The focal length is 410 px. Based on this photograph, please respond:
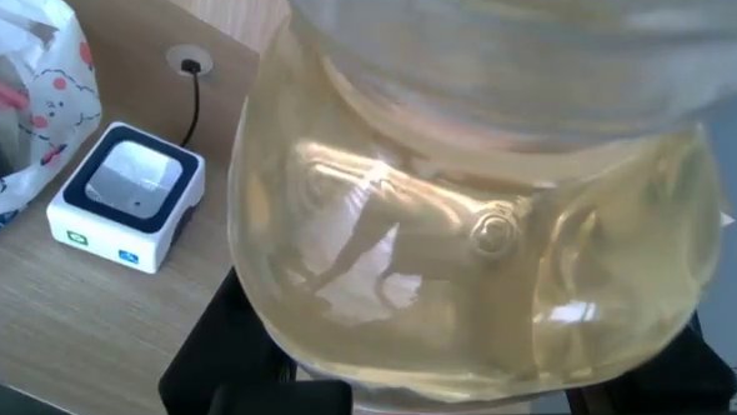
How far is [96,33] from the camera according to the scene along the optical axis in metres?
0.52

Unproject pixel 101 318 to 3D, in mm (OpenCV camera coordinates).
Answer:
(-238, 99, 363)

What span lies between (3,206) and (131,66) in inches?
9.43

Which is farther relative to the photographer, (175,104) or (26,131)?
(175,104)

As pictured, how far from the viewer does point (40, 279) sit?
14.10 inches

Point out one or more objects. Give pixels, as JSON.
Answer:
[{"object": "bottle", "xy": [392, 253]}]

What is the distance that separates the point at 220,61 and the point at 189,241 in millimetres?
278

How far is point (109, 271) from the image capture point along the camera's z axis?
383mm

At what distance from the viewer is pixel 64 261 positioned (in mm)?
372

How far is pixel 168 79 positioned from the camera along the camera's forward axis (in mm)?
526

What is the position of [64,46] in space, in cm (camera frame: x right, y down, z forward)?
(-30.8, -16.3, 40.9)

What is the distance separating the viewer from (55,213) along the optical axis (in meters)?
0.35

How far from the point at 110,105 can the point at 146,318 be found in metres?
0.26

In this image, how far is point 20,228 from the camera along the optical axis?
37.2 centimetres

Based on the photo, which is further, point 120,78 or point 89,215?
point 120,78

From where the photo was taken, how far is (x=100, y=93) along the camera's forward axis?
47.7cm

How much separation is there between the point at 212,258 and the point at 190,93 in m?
0.23
